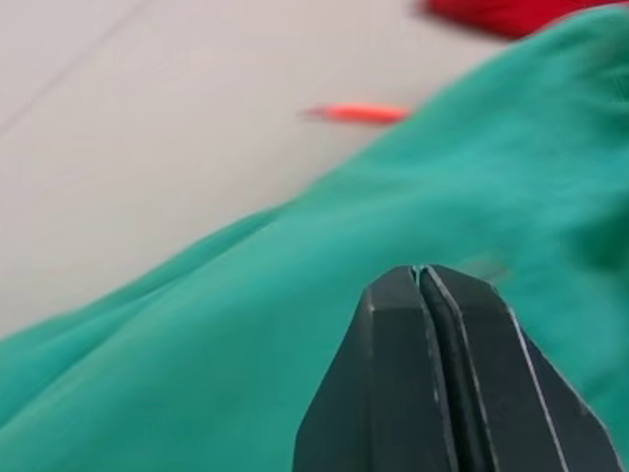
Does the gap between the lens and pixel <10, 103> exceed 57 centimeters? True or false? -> false
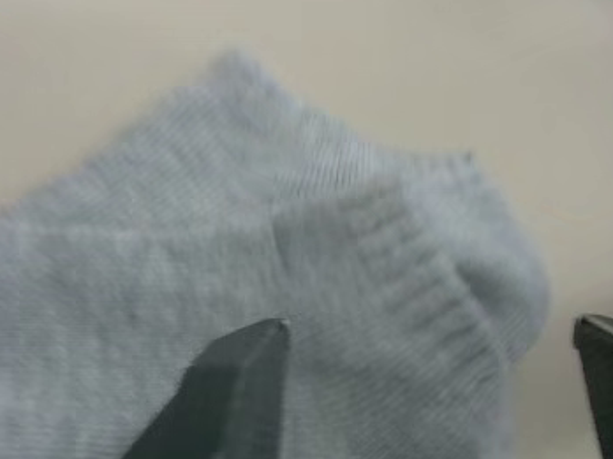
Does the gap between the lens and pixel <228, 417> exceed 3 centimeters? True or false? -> true
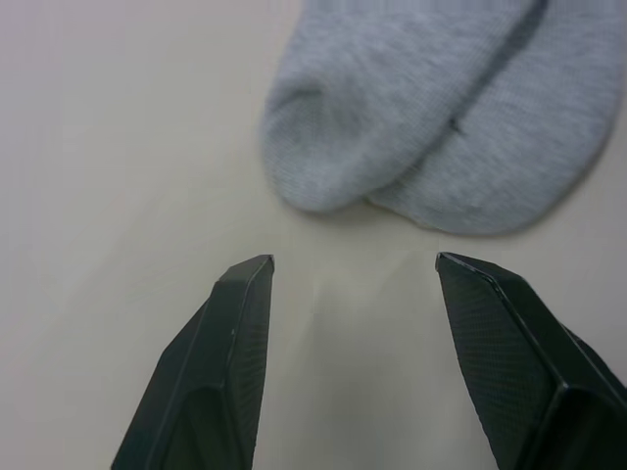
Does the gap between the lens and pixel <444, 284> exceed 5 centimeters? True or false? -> true
